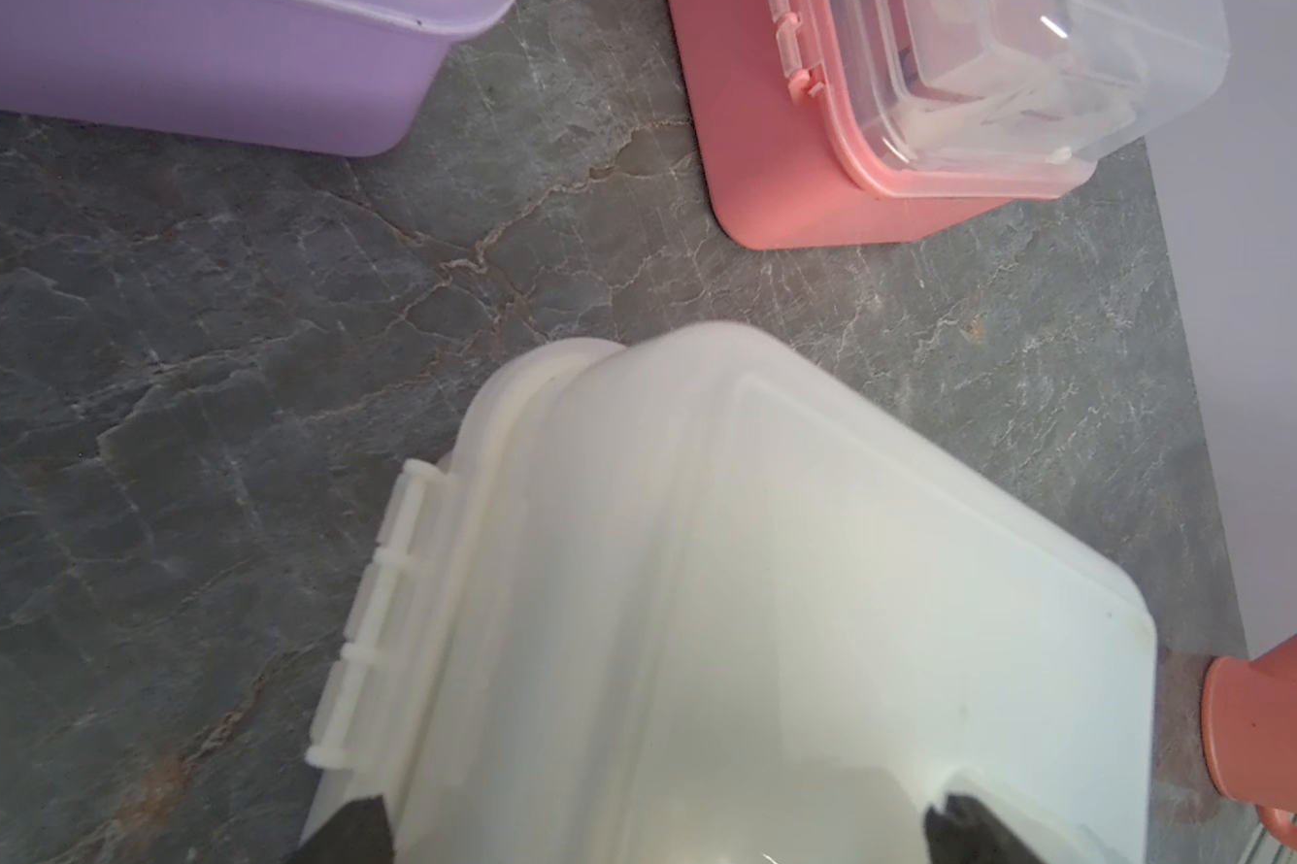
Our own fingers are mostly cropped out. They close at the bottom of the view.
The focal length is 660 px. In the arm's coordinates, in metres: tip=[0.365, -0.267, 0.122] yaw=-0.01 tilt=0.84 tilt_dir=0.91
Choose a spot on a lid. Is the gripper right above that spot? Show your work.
Lid: pixel (1016, 21)
Where the gripper would land: (646, 838)
Offset right in the image ≈ 0.109 m
Offset up in the image ≈ 0.169 m
Image right, in the arm's axes = (cos(yaw), sin(yaw)) = (cos(-0.01), sin(-0.01)) = (1.000, -0.010)
Image up, in the arm's axes = (-sin(yaw), cos(yaw)) = (0.010, 1.000)
Move = offset right × image right + offset up × image up = 0.109 × (1.000, -0.010) + 0.169 × (0.010, 1.000) = (0.111, 0.168) m
New position = tip + move = (0.365, -0.267) + (0.111, 0.168) = (0.476, -0.099) m
Distance to move = √(0.111² + 0.168²) = 0.201 m
Lined up (within 0.02 m)? 0.201 ≥ 0.02, so no
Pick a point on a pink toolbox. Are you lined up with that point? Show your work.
Pink toolbox: pixel (932, 49)
Where the gripper would land: (646, 838)
Offset right in the image ≈ 0.106 m
Offset up in the image ≈ 0.175 m
Image right, in the arm's axes = (cos(yaw), sin(yaw)) = (cos(-0.01), sin(-0.01)) = (1.000, -0.010)
Image up, in the arm's axes = (-sin(yaw), cos(yaw)) = (0.010, 1.000)
Move = offset right × image right + offset up × image up = 0.106 × (1.000, -0.010) + 0.175 × (0.010, 1.000) = (0.108, 0.174) m
New position = tip + move = (0.365, -0.267) + (0.108, 0.174) = (0.473, -0.093) m
Distance to move = √(0.108² + 0.174²) = 0.205 m
Lined up (within 0.02 m)? 0.205 ≥ 0.02, so no
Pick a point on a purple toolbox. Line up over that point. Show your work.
Purple toolbox: pixel (240, 17)
Where the gripper would land: (646, 838)
Offset right in the image ≈ -0.059 m
Offset up in the image ≈ 0.133 m
Image right, in the arm's axes = (cos(yaw), sin(yaw)) = (cos(-0.01), sin(-0.01)) = (1.000, -0.010)
Image up, in the arm's axes = (-sin(yaw), cos(yaw)) = (0.010, 1.000)
Move = offset right × image right + offset up × image up = -0.059 × (1.000, -0.010) + 0.133 × (0.010, 1.000) = (-0.058, 0.134) m
New position = tip + move = (0.365, -0.267) + (-0.058, 0.134) = (0.307, -0.133) m
Distance to move = √((-0.058)² + 0.134²) = 0.146 m
Lined up before the move (within 0.02 m)? 0.146 ≥ 0.02, so no
